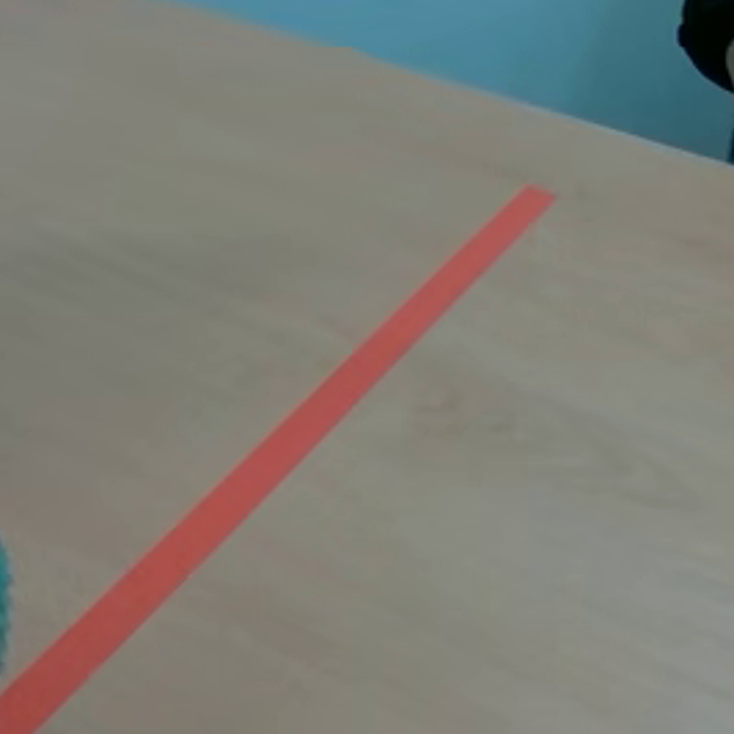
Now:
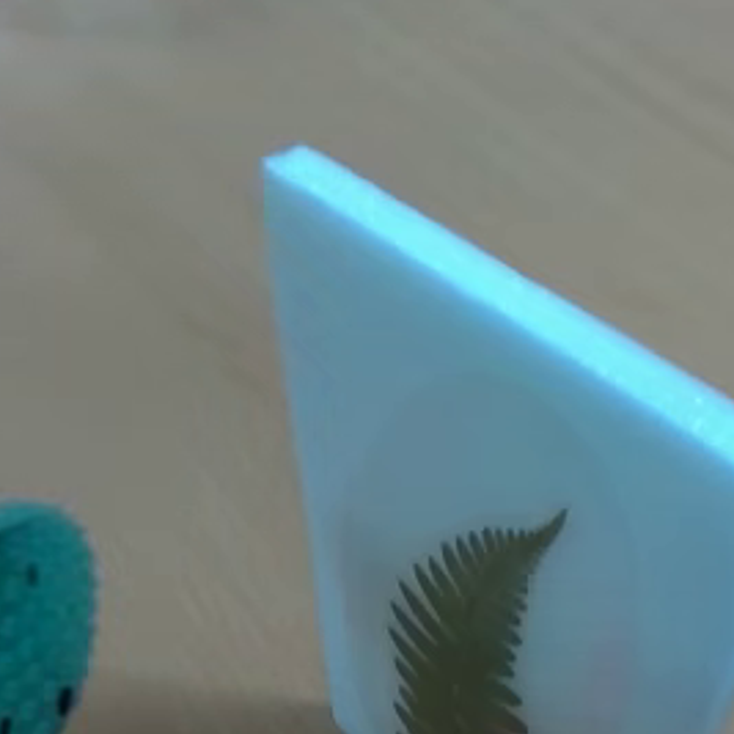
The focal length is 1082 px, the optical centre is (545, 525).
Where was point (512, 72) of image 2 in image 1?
[59, 273]
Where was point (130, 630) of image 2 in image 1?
out of view
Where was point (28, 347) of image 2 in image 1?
out of view
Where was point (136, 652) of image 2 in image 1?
out of view
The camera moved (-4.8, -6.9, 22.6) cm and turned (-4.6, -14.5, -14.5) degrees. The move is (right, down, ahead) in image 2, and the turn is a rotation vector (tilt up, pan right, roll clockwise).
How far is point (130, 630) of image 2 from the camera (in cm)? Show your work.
Match in image 1: out of view, so can't triangulate
Depth by eye ≈ 19.3 cm
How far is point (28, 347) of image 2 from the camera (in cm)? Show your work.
Match in image 1: out of view, so can't triangulate
Depth by eye ≈ 23.5 cm
